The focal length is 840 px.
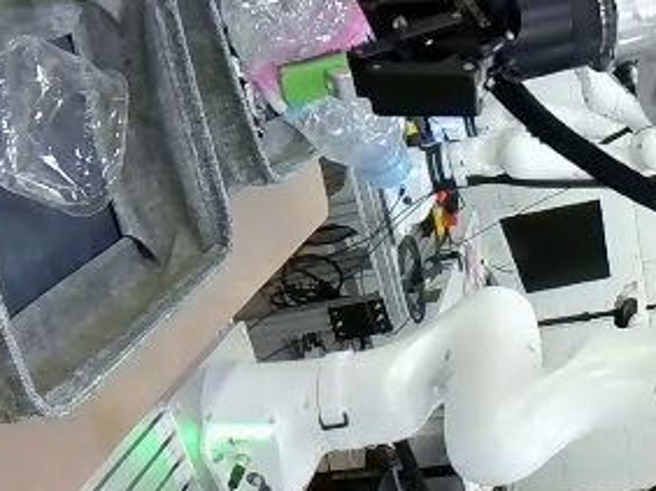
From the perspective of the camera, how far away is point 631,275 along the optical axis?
3.383 m

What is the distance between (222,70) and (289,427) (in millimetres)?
426

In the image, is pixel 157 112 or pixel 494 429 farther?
pixel 494 429

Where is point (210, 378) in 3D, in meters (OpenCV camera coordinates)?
(-0.142, 0.156, 0.995)

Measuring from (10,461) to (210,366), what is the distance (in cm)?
54.4

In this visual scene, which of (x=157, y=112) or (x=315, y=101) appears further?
(x=157, y=112)

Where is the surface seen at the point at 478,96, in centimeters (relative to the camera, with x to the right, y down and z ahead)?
(7.4, -7.6, 41.8)

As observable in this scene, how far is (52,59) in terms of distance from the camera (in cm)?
54.3

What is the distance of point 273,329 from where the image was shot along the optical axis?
2.205 meters

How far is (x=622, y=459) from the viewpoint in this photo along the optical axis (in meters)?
3.560

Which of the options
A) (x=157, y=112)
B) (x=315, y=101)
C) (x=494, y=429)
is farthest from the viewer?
(x=494, y=429)

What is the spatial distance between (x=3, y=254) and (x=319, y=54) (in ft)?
0.734

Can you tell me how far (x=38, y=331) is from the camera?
506 millimetres

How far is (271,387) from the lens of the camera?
3.141 feet

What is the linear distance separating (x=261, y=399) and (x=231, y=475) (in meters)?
0.098

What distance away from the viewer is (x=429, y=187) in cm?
196.5

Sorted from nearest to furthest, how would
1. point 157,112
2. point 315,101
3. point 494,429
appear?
1. point 315,101
2. point 157,112
3. point 494,429

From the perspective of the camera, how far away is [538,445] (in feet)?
2.685

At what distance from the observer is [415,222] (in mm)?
2000

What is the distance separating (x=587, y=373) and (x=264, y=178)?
14.86 inches

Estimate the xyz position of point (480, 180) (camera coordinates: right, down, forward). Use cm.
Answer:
(35.8, -15.6, 197.5)

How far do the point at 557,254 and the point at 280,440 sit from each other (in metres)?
2.093

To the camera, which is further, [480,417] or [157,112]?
[480,417]
